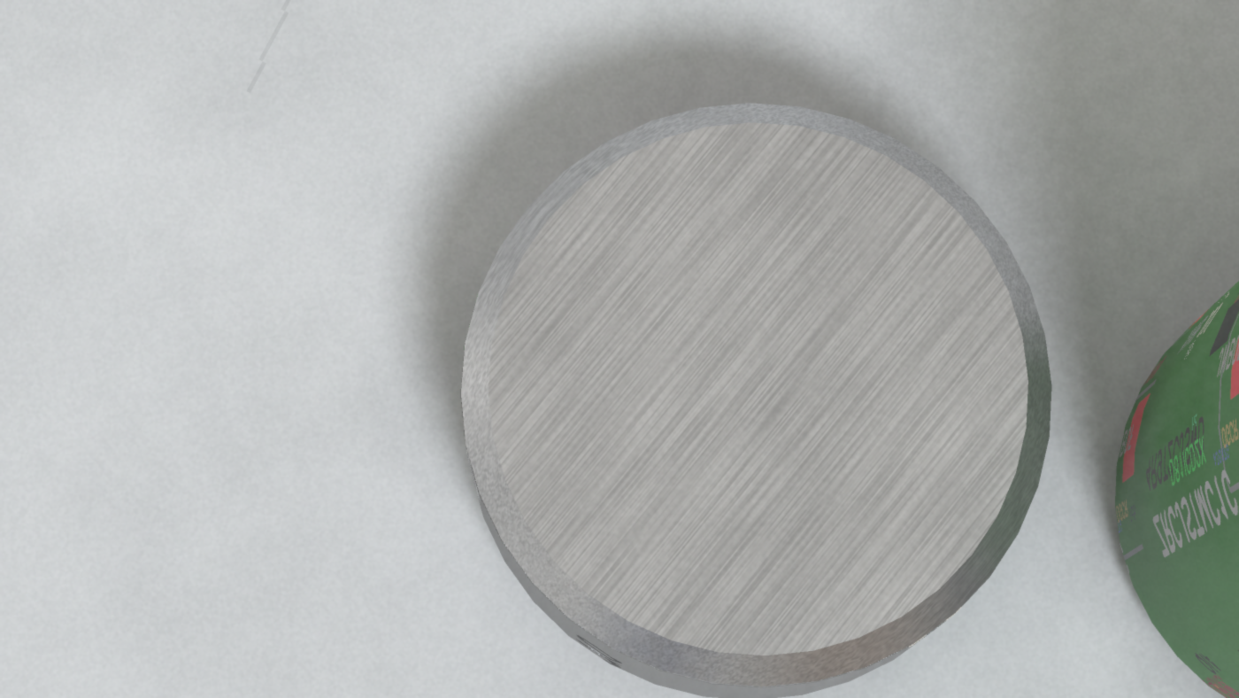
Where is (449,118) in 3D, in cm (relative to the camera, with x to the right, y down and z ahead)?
(-2.7, -3.6, 47.1)

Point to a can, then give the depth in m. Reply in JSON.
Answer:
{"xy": [754, 400], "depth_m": 0.428}

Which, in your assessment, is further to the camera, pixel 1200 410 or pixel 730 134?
pixel 730 134

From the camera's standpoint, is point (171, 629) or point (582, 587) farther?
point (171, 629)

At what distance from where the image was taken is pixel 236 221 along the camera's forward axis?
467mm

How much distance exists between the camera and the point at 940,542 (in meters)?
0.425

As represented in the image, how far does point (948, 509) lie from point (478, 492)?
6.7 cm

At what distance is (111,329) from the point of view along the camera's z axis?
0.464 meters

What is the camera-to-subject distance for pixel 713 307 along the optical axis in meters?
0.430

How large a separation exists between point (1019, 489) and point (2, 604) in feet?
0.505

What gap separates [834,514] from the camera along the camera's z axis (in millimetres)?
425

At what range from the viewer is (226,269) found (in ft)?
1.528

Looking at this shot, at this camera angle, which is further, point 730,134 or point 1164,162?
point 1164,162

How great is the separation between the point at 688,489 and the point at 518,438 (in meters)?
0.025

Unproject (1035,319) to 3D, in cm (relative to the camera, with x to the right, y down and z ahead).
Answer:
(6.0, -0.4, 43.4)

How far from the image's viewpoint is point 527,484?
425 mm

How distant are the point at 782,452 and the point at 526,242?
0.048 metres

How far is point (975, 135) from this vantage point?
18.58 inches
